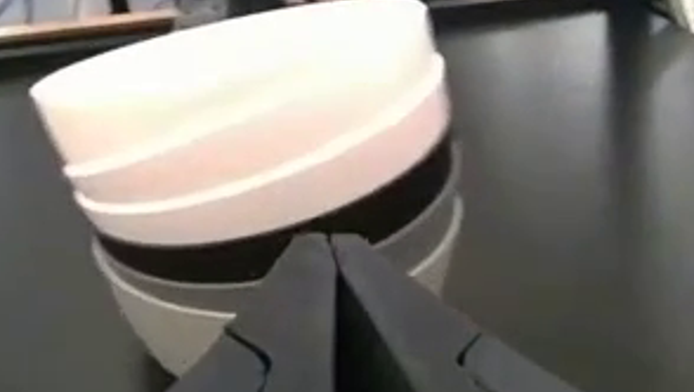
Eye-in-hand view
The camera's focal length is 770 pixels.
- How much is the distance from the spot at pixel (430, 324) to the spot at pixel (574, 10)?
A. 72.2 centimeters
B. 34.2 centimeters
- A
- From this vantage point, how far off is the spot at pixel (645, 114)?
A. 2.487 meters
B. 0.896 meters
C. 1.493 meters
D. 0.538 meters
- D
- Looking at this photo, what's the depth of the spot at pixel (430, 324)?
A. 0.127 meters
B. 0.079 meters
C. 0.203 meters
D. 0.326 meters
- B
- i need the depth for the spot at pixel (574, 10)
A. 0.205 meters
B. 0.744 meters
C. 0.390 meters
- B
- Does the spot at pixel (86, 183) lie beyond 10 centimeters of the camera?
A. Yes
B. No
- A
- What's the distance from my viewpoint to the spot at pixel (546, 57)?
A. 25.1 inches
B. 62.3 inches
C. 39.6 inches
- A
